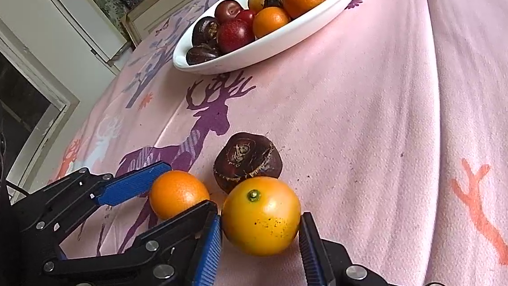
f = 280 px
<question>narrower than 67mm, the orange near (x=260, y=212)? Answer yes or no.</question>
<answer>yes</answer>
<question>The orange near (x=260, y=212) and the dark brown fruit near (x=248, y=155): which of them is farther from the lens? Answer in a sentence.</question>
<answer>Of the orange near (x=260, y=212) and the dark brown fruit near (x=248, y=155), the more remote from the camera is the dark brown fruit.</answer>
